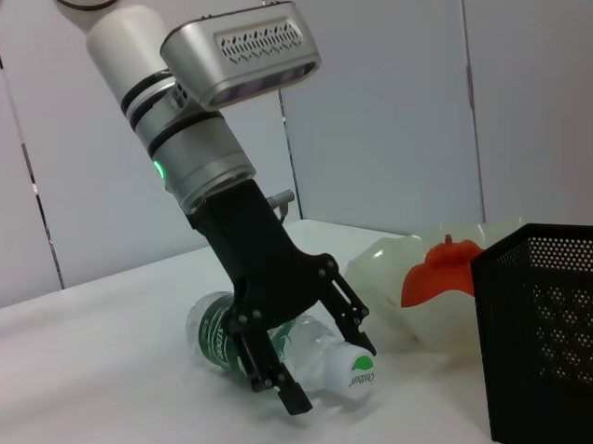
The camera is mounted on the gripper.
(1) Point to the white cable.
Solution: I can't tell, because I don't see any white cable.
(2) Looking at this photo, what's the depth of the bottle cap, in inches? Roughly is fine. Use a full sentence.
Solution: The camera's distance to the bottle cap comes out to 14 inches.
